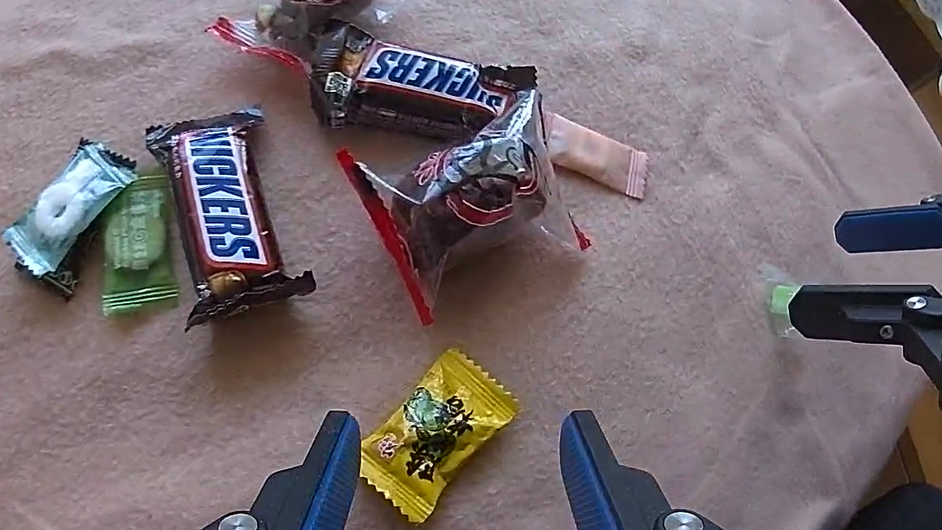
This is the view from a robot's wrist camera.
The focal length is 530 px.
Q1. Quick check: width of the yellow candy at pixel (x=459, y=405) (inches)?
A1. Something like 0.9 in.

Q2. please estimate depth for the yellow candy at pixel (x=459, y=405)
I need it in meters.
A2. Around 0.147 m.

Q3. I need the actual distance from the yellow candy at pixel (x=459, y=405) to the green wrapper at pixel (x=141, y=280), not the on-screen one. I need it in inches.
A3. My estimate is 4.0 in.

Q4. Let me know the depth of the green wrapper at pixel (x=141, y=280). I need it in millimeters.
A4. Depth: 141 mm.

